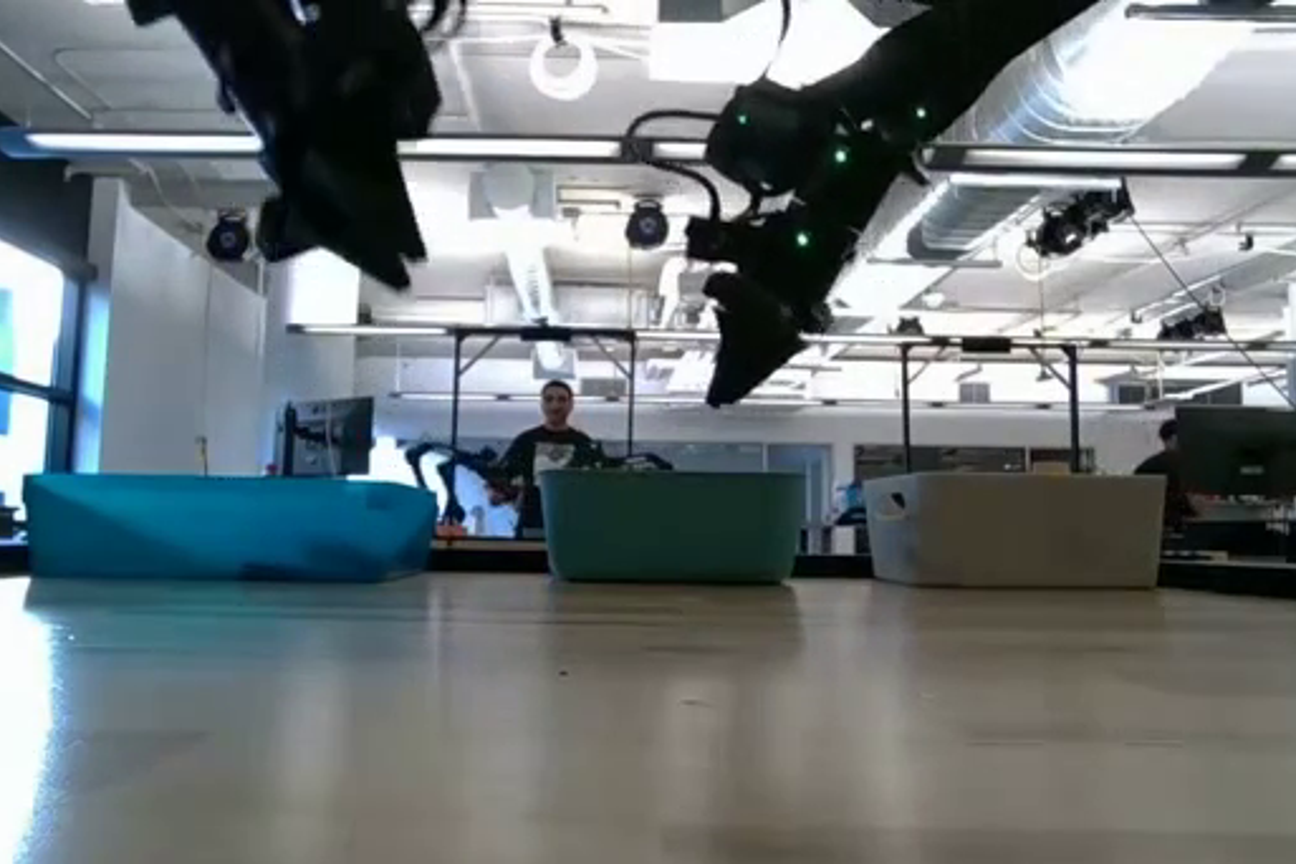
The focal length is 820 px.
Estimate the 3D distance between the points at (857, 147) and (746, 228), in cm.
9.1
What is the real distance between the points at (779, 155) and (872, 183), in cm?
7.0
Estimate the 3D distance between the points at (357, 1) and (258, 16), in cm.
6.7
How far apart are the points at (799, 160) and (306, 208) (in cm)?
34.3
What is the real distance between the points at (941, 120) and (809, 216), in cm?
10.9
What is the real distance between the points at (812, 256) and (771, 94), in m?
0.135
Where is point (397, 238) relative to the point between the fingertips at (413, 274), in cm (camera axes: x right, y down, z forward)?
-0.3, -1.4, -2.3
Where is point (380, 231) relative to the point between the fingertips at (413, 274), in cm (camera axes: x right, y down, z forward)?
-1.2, -1.8, -2.5
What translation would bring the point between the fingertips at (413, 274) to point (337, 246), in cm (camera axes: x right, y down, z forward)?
-4.5, -1.7, 0.4
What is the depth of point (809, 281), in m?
0.586
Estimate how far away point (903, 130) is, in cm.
56.7
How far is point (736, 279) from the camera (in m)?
0.538
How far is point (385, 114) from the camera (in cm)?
43.4
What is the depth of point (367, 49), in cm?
38.8
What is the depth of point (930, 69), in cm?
52.8
